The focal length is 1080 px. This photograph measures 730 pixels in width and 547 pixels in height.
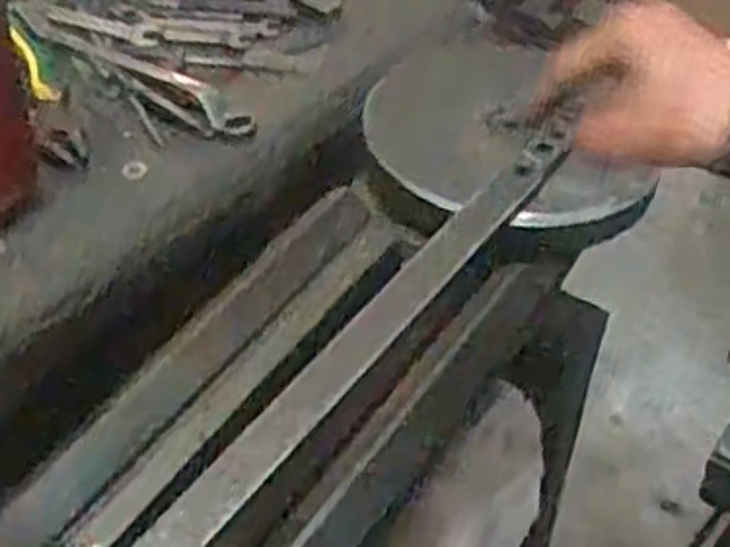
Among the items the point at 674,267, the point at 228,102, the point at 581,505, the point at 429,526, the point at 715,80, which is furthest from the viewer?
the point at 674,267

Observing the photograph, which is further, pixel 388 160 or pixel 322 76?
pixel 322 76

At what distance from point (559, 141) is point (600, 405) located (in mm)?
1044

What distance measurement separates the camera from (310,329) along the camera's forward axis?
61.2 centimetres

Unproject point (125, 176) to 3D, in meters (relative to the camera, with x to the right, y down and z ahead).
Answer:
(-0.161, -0.066, 0.725)

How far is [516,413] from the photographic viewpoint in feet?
2.365

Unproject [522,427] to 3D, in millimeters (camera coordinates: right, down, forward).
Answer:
(104, 101, 721)

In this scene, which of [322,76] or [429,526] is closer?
[429,526]

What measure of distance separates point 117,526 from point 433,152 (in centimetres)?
32.2

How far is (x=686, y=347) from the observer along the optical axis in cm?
168.0

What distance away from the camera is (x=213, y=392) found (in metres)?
0.576

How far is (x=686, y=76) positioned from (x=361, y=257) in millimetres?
234

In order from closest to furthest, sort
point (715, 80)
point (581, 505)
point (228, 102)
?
point (715, 80) → point (228, 102) → point (581, 505)

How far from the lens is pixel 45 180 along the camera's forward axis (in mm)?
704

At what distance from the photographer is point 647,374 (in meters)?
1.672

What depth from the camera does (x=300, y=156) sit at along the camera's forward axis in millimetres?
742

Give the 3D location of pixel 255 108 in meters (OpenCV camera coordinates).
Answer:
(-0.078, -0.119, 0.776)

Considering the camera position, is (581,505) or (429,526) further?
(581,505)

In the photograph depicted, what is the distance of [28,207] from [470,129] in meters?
0.294

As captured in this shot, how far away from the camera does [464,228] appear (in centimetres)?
61.2

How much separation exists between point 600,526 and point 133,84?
38.88 inches

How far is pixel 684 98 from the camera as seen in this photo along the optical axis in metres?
0.502

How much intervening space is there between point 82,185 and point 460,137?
25.4cm
